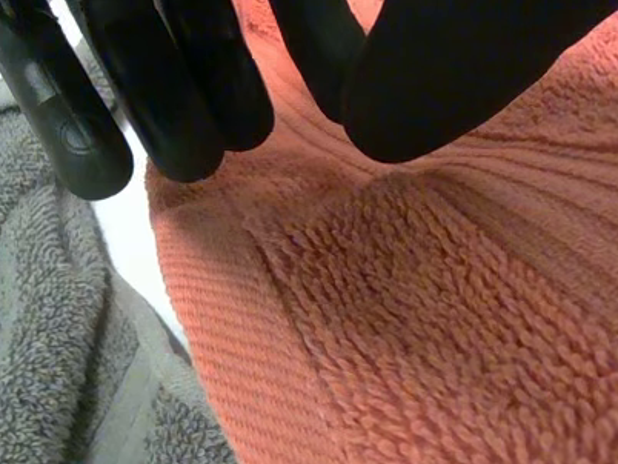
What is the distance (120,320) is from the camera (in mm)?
199

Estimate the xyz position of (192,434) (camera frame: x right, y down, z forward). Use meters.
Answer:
(-0.028, 0.048, 0.147)

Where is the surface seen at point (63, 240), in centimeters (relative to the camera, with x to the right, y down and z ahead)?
(-9.2, 0.3, 21.9)

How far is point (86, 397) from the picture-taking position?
18.4 cm

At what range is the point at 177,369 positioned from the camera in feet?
0.512

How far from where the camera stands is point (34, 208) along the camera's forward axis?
0.727ft

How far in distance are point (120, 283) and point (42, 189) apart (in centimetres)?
5.7

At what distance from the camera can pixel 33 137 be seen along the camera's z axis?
9.42 inches

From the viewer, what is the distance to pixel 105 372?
0.623 ft

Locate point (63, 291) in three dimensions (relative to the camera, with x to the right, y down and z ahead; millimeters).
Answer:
(-78, 19, 188)

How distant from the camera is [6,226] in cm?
21.9

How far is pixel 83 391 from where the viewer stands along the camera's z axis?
18.5 centimetres

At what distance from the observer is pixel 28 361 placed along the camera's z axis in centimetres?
17.2
